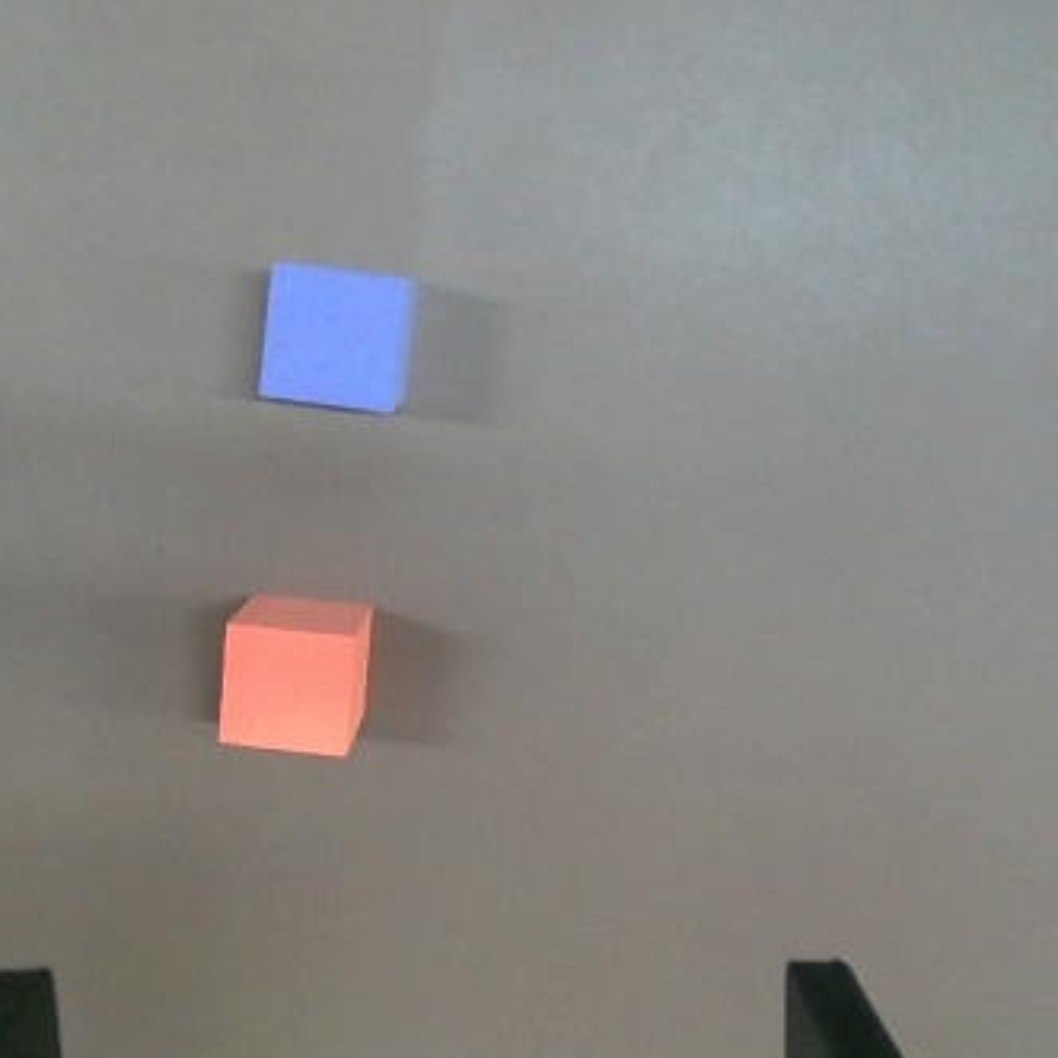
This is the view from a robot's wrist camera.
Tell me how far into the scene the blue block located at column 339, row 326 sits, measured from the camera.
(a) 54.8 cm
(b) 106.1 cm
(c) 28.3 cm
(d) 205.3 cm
(a) 54.8 cm
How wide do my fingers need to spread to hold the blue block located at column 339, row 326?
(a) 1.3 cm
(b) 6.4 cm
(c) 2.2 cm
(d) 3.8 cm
(b) 6.4 cm
